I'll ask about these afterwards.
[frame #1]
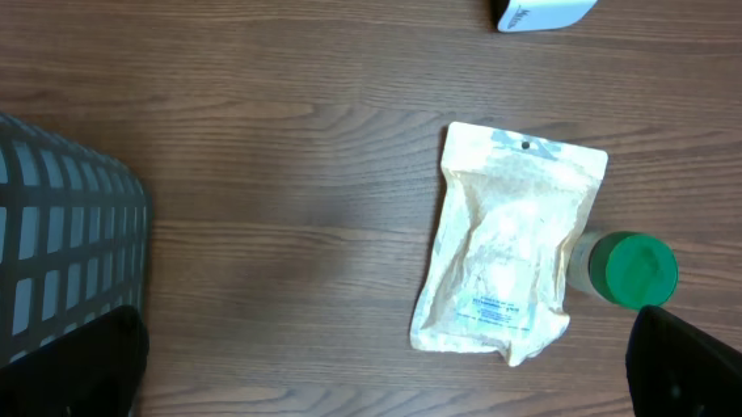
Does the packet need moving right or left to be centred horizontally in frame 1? left
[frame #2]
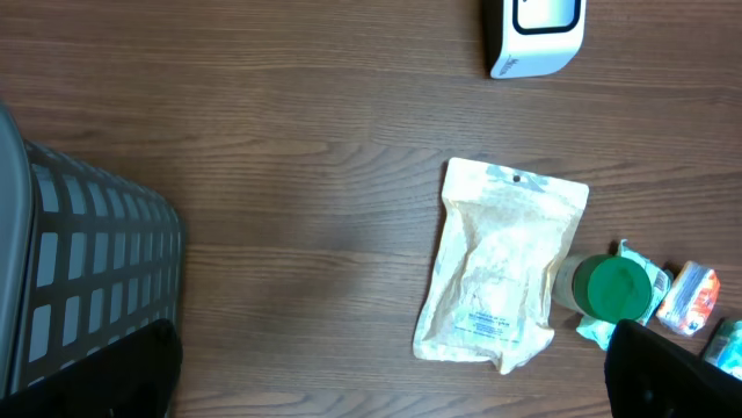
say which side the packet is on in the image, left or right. right
